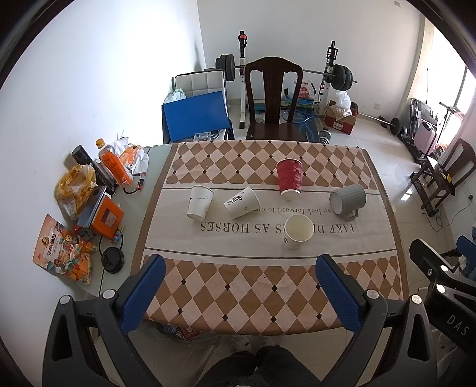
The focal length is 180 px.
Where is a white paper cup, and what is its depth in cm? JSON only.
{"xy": [245, 202], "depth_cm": 51.3}
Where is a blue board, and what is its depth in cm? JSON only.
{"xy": [190, 116], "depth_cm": 116.8}
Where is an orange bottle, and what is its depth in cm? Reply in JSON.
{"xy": [121, 174], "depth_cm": 59.1}
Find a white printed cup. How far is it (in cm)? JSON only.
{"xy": [298, 226], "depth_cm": 44.6}
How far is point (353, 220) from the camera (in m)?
0.522
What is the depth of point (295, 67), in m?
0.995
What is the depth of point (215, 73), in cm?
111.7
